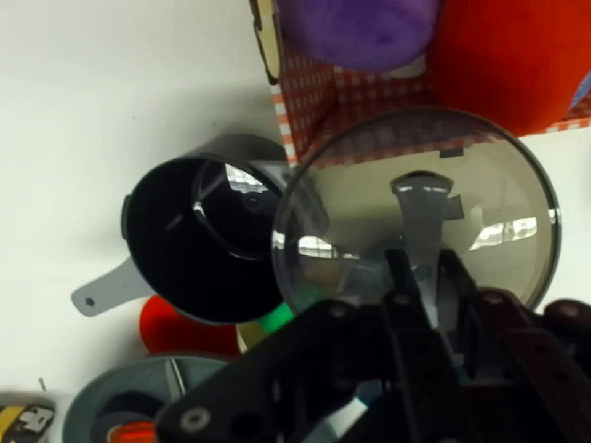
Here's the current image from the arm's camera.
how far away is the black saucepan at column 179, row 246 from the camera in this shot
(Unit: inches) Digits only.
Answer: 12.9
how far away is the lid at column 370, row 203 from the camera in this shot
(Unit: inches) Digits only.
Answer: 6.8
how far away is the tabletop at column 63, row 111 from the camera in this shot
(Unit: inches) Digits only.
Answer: 13.9
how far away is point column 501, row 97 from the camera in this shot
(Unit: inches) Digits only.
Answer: 7.4
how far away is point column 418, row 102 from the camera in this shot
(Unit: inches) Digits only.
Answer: 11.9
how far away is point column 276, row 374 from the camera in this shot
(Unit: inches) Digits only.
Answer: 3.8
